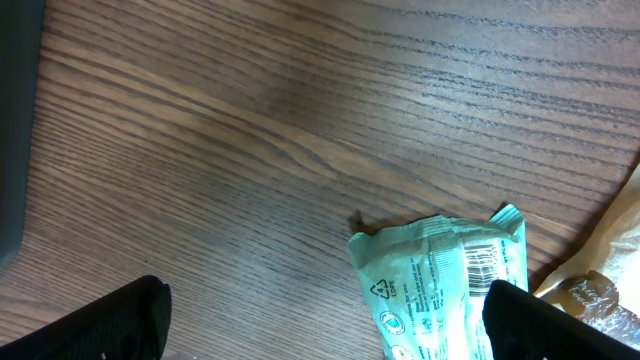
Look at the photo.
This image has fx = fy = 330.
Input: How far from the surface at x=432, y=54 is the surface at x=320, y=200? Report lengths in mm. Use a full sentence.
Output: As the crow flies, the surface at x=320, y=200 to the surface at x=432, y=54 is 85 millimetres.
Input: distance from camera to the surface at x=300, y=24? Report lengths in mm. Use a full sentence.
Output: The distance between the lens and the surface at x=300, y=24 is 144 millimetres.
Input: Check whether the distance from the camera to the surface at x=320, y=200 is below 400 millimetres. (yes/no)
Output: yes
Input: Compute the norm of the vector from the surface at x=122, y=64 to the surface at x=267, y=258. Report lengths in mm. Use a full sentence.
Output: Going straight from the surface at x=122, y=64 to the surface at x=267, y=258 covers 123 millimetres.
Input: Need the camera-distance difference: the surface at x=432, y=54 minus the surface at x=529, y=321. Report lengths in mm. Use a full sentence.
Output: Compared with the surface at x=529, y=321, the surface at x=432, y=54 is farther from the lens by 66 millimetres.
Input: Distance, the surface at x=257, y=100 to the surface at x=529, y=321? Report lengths in mm. Use a full sentence.
Output: Measured in 3D, the distance from the surface at x=257, y=100 to the surface at x=529, y=321 is 133 millimetres.
Input: Guess how far the surface at x=267, y=258 is from the lens. Report lengths in mm. Use a full sentence.
Output: Seen from the camera, the surface at x=267, y=258 lies at a depth of 179 millimetres.
Input: In this picture, how far from the camera is the surface at x=122, y=64? Report lengths in mm. Use a full sentence.
Output: The distance from the camera to the surface at x=122, y=64 is 158 millimetres.
